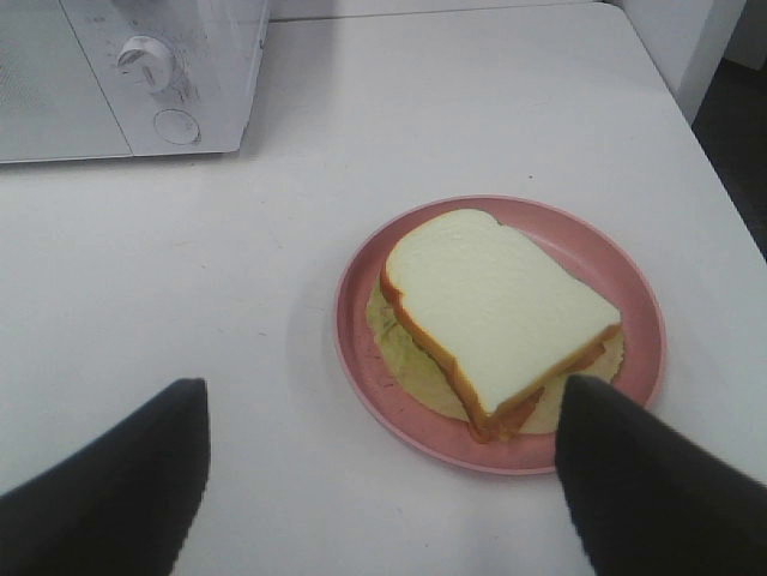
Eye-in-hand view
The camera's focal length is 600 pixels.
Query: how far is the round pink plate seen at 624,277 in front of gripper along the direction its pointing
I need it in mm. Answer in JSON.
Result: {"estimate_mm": 273}
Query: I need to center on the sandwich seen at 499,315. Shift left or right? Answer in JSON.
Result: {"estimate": "right"}
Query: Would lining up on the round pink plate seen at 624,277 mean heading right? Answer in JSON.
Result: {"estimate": true}
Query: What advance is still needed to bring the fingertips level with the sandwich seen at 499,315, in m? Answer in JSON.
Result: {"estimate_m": 0.223}
